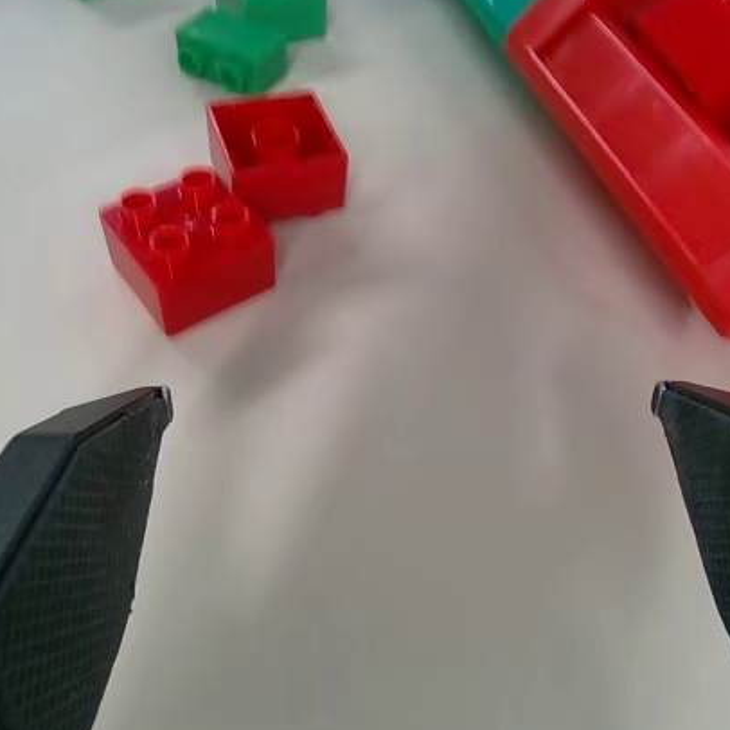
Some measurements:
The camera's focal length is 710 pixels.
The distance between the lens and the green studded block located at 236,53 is 22.4 centimetres.
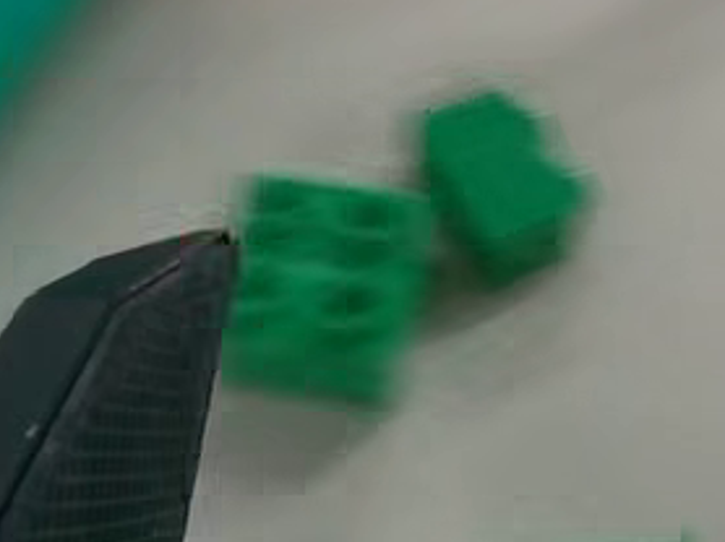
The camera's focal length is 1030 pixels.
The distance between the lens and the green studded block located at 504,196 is 17.8 centimetres.
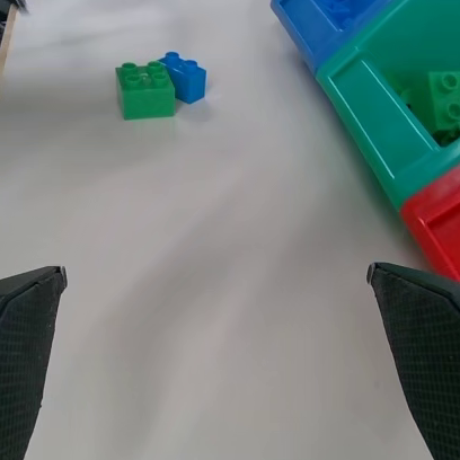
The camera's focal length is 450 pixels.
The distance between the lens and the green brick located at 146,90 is 25.9 centimetres.
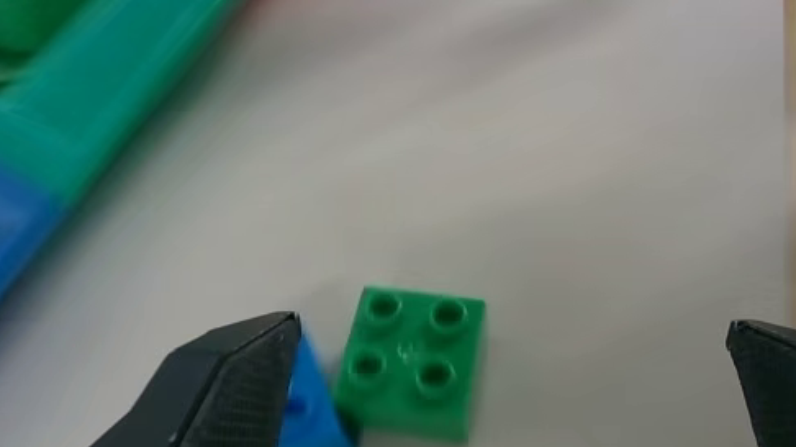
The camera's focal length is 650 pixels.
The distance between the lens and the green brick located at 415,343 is 16.3 centimetres.
